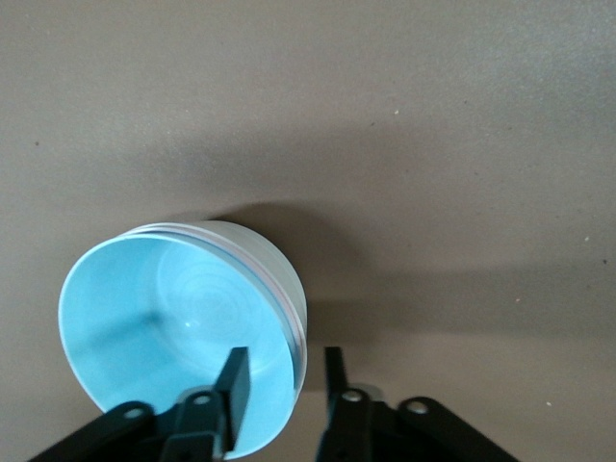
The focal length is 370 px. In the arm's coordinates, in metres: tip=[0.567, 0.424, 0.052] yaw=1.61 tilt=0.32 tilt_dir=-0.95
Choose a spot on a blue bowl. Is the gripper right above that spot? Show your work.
Blue bowl: at (179, 338)
Spot straight below the gripper: (311, 317)
Offset right in the picture: about -0.080 m
Offset up in the picture: about -0.020 m
Picture right, in the arm's axes = (cos(yaw), sin(yaw)) = (cos(1.61), sin(1.61)) = (-0.039, 0.999)
Picture up, in the arm's axes = (-sin(yaw), cos(yaw)) = (-0.999, -0.039)
Move = offset right * picture right + offset up * picture up = -0.080 * (-0.039, 0.999) + (-0.020) * (-0.999, -0.039) = (0.023, -0.079) m
Goal = tip + move = (0.567, 0.424) + (0.023, -0.079) = (0.590, 0.345) m
Length of the move = sqrt(0.023^2 + (-0.079)^2) = 0.082 m
Lined up (within 0.02 m)? 0.082 >= 0.02, so no
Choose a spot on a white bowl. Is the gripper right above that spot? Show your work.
White bowl: at (279, 278)
Spot straight below the gripper: (311, 317)
Offset right in the picture: about -0.007 m
Offset up in the picture: about 0.036 m
Picture right, in the arm's axes = (cos(yaw), sin(yaw)) = (cos(1.61), sin(1.61)) = (-0.039, 0.999)
Picture up, in the arm's axes = (-sin(yaw), cos(yaw)) = (-0.999, -0.039)
Move = offset right * picture right + offset up * picture up = -0.007 * (-0.039, 0.999) + 0.036 * (-0.999, -0.039) = (-0.036, -0.008) m
Goal = tip + move = (0.567, 0.424) + (-0.036, -0.008) = (0.531, 0.416) m
Length of the move = sqrt((-0.036)^2 + (-0.008)^2) = 0.037 m
Lined up (within 0.02 m)? 0.037 >= 0.02, so no
